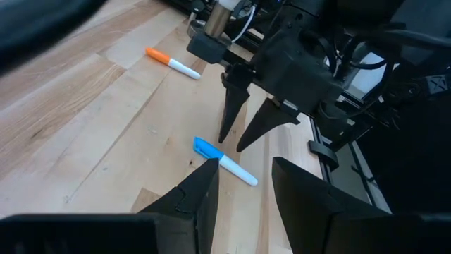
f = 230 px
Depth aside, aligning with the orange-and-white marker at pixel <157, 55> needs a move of 11 cm to the left and 4 cm up.
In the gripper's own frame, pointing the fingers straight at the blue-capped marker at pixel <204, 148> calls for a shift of 4 cm to the left and 5 cm down.
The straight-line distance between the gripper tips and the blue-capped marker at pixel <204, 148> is 15 cm.
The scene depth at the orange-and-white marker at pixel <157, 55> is 34 cm.
